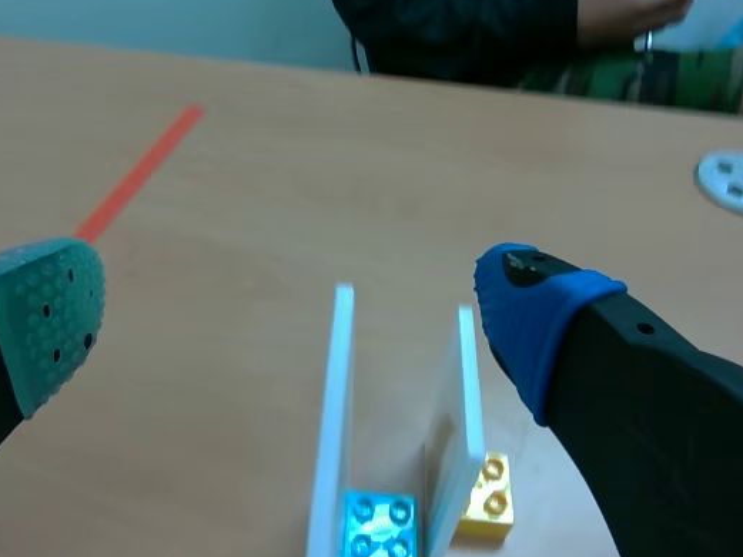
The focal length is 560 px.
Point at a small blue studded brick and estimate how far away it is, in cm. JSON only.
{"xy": [380, 537], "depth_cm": 22.9}
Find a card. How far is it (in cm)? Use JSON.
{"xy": [458, 460], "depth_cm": 19.2}
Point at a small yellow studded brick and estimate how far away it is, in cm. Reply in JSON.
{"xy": [487, 517], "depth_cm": 25.3}
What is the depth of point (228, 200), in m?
0.439
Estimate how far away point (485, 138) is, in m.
0.488
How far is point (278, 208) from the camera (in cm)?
43.1
